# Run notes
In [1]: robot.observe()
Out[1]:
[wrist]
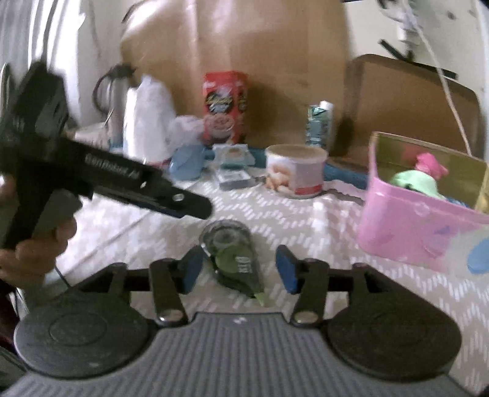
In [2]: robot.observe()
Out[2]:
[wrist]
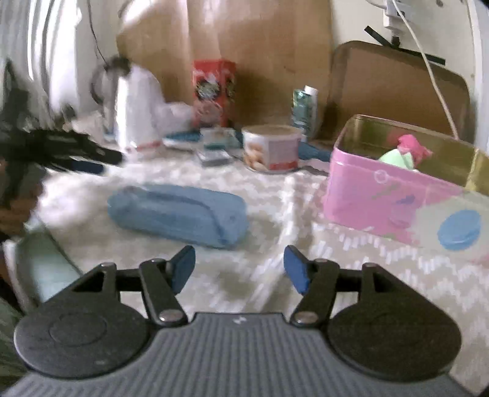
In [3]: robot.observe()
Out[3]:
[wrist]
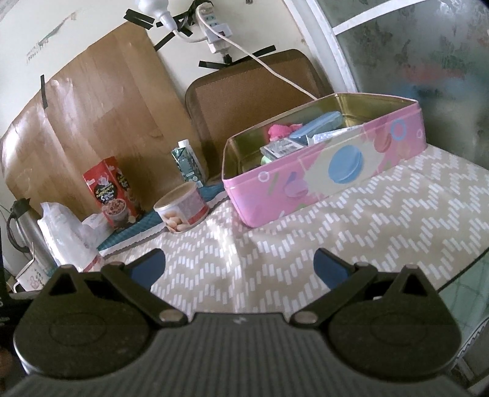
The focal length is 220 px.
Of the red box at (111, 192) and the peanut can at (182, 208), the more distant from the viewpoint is the red box.
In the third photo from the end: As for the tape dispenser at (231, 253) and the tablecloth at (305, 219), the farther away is the tablecloth.
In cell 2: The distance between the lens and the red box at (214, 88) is 497 millimetres.
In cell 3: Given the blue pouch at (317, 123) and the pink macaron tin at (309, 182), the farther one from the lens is the blue pouch.
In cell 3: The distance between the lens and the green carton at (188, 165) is 565 millimetres.
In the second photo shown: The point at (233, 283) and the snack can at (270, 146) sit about 193 millimetres from each other.
